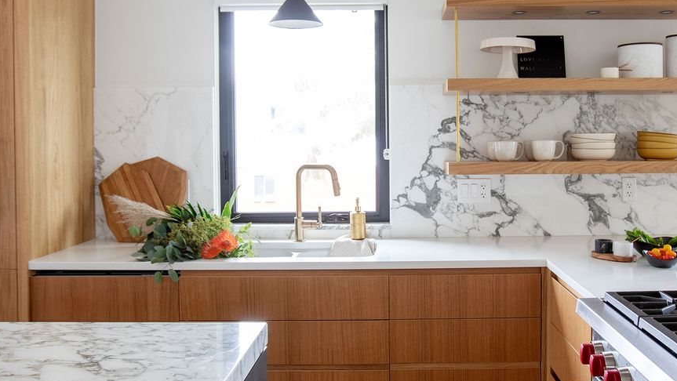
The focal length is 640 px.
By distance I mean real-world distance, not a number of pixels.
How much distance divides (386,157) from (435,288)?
2.68 ft

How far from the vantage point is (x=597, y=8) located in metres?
2.66

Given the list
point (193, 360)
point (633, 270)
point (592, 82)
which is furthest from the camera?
point (592, 82)

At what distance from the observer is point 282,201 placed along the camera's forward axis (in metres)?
3.06

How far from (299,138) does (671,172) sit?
1620mm

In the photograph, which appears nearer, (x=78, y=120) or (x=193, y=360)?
(x=193, y=360)

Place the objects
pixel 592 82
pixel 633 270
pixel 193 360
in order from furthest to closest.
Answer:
pixel 592 82
pixel 633 270
pixel 193 360

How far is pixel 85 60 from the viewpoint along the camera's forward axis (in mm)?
2834

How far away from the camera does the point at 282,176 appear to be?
3.05 m

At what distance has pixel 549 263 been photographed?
7.66ft

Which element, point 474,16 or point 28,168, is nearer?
point 28,168

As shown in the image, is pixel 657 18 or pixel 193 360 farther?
pixel 657 18

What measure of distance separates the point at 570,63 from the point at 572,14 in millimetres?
229

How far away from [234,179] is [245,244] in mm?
551

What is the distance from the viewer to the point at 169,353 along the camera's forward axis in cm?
118

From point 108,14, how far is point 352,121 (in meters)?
1.24

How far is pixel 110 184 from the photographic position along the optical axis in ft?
9.42

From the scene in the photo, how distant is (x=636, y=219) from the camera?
2.96 metres

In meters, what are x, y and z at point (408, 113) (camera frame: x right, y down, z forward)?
(0.32, -0.36, 2.92)

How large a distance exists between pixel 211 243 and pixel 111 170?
804mm

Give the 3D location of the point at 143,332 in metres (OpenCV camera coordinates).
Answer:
(-0.40, 0.29, 1.32)

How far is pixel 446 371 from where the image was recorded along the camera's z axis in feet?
7.86

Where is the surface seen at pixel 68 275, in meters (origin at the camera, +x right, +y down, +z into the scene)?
(-1.01, 0.32, 2.38)
